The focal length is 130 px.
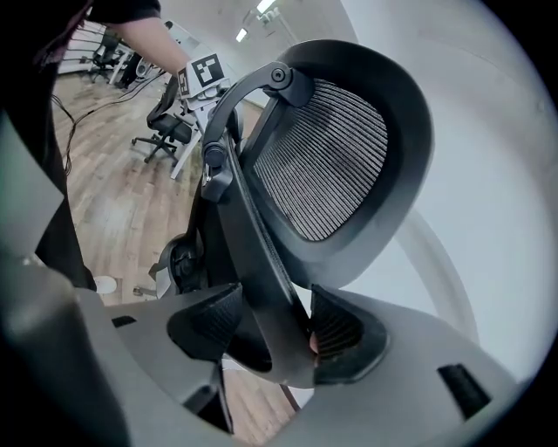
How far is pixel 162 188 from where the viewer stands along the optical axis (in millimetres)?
1139

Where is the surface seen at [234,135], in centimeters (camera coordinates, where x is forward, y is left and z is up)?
(26.8, 10.4, 20.1)

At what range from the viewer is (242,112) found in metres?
0.250

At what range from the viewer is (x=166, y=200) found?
1.114 metres

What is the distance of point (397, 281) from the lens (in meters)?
0.621

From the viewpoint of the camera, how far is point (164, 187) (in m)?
1.163

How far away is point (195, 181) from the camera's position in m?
1.624

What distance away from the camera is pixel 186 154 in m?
1.217

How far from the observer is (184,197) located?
1.328 metres

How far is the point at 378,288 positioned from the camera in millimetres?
674
